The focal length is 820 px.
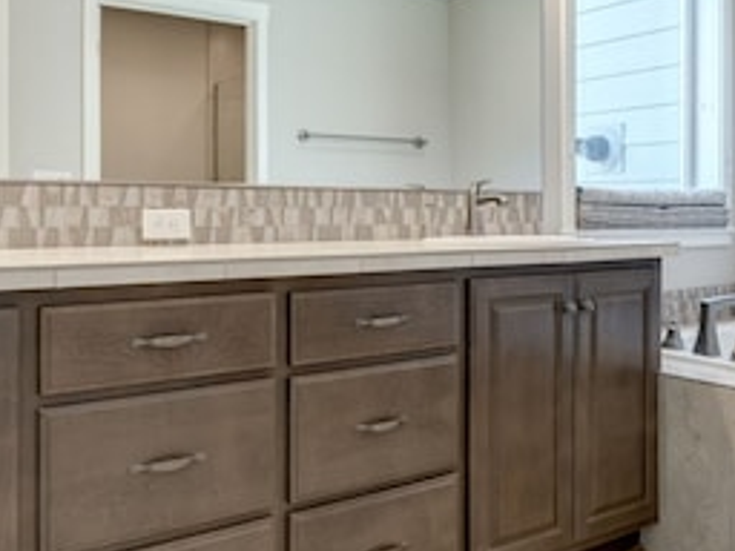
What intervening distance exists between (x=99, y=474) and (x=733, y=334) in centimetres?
233

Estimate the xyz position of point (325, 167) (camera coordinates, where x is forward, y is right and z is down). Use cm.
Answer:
(227, -10, -30)

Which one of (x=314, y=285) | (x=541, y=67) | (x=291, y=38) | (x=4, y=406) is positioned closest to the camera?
(x=4, y=406)

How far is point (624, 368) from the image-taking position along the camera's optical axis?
2.25 metres

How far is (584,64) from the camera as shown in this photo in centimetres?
275

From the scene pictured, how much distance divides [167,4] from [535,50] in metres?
1.19

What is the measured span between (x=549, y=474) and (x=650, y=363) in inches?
19.4

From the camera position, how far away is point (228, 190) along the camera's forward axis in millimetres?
2120

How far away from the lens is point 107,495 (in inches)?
59.3

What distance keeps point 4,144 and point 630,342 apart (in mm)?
1642

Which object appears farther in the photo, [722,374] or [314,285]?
[722,374]

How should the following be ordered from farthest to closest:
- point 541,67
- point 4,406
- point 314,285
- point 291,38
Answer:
point 541,67, point 291,38, point 314,285, point 4,406

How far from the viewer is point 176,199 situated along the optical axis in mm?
2041

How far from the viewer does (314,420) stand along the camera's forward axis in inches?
67.6

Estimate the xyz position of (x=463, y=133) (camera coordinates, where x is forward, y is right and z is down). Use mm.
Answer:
(2518, 308, -445)

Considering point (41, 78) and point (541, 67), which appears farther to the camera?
point (541, 67)

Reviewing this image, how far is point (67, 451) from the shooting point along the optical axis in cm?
147

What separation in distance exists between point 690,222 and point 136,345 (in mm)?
2294

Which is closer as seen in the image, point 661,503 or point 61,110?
point 61,110

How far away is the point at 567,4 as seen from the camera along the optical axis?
2654 millimetres

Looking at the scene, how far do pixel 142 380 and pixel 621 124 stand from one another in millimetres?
2075

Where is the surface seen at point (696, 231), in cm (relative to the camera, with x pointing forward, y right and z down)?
(308, 129, -18)

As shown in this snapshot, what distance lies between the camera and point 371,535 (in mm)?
1816
